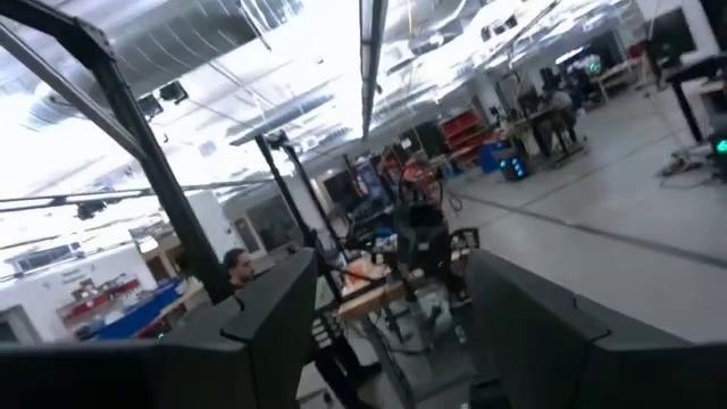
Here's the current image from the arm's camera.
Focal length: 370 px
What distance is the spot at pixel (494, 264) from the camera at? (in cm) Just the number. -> 9
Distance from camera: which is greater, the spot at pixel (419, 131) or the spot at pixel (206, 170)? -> spot at pixel (419, 131)
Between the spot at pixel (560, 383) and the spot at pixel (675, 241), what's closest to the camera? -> spot at pixel (560, 383)
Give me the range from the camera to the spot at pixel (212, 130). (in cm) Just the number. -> 457
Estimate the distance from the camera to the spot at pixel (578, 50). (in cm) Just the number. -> 515
